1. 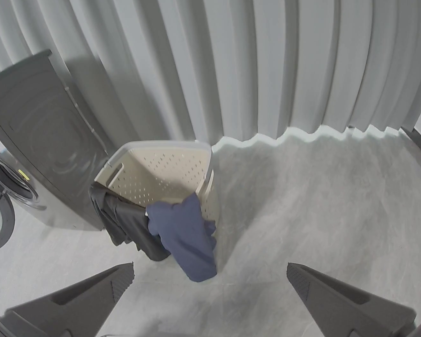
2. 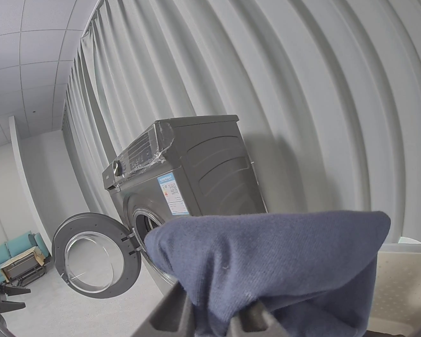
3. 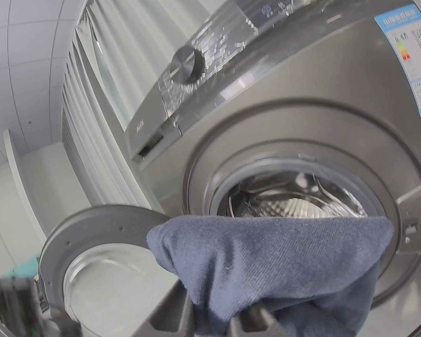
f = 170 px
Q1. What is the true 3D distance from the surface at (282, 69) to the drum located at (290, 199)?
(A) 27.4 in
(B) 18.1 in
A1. B

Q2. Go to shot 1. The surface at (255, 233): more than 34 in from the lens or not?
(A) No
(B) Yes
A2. A

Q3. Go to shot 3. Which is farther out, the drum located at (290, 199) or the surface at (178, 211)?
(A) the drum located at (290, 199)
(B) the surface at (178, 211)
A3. A

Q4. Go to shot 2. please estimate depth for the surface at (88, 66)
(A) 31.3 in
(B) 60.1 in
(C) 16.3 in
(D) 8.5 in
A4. B

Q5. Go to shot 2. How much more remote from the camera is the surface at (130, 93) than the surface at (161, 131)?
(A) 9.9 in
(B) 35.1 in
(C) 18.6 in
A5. B

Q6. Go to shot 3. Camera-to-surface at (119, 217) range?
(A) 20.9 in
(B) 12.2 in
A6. B

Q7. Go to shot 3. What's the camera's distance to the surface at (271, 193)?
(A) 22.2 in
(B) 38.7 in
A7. A

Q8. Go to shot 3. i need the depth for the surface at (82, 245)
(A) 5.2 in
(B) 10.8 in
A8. B

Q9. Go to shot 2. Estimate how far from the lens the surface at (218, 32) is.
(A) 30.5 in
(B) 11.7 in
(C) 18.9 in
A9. A

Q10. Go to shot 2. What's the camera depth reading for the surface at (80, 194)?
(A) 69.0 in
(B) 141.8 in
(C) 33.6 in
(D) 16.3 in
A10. B

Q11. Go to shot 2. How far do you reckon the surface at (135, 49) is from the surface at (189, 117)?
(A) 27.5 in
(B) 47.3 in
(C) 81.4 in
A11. B

